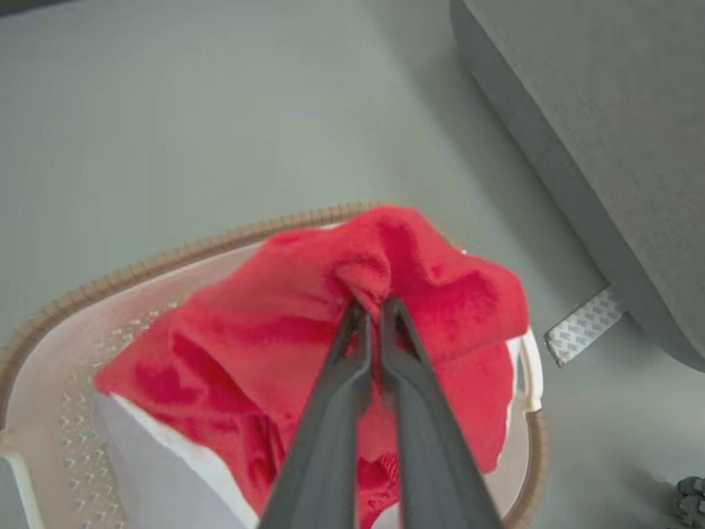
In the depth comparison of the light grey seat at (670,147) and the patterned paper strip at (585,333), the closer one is the light grey seat.
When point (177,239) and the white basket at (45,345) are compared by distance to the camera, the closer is the white basket at (45,345).
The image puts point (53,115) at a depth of 39 cm.
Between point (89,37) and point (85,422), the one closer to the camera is point (85,422).
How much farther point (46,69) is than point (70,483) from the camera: 19 cm.
